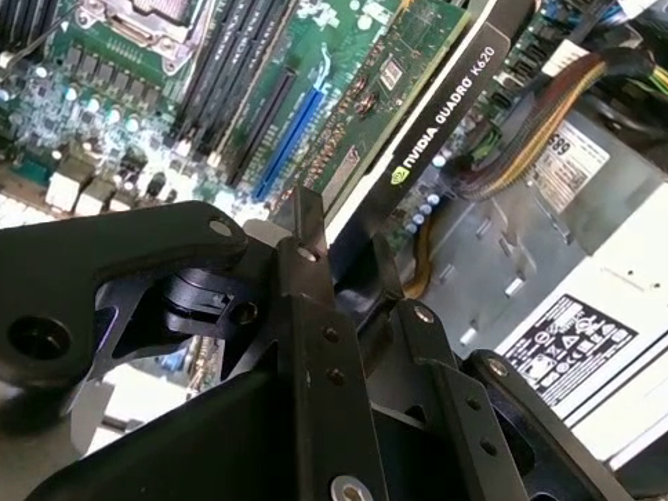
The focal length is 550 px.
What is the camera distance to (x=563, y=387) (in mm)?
295

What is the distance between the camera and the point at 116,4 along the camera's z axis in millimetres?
314

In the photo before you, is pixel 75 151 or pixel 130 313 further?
pixel 75 151

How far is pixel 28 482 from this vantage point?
59 mm

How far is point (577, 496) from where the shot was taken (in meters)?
0.091

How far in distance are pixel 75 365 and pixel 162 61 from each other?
1.017 ft

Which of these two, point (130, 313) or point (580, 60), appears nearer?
point (130, 313)

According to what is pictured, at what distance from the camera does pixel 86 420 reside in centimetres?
41.5

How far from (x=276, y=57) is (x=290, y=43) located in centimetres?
1.2

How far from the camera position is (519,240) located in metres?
0.304

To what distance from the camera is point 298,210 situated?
0.137 meters

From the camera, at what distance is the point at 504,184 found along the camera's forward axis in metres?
0.300

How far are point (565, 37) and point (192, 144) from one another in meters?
0.237

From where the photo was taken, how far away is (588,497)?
0.089 m

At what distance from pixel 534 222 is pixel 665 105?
10.8 cm

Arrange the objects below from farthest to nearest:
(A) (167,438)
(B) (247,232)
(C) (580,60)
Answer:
(C) (580,60), (B) (247,232), (A) (167,438)

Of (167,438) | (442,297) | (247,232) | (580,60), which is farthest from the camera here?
(442,297)

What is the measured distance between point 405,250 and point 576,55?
172mm

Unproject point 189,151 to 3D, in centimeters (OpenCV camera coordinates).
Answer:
(-9.4, -6.5, 35.3)

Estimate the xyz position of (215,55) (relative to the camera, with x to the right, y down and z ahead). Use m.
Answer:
(-0.073, -0.120, 0.333)

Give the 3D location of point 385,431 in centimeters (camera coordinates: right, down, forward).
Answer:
(0.8, 2.8, 8.6)

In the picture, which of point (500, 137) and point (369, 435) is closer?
point (369, 435)

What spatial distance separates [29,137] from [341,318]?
343 millimetres
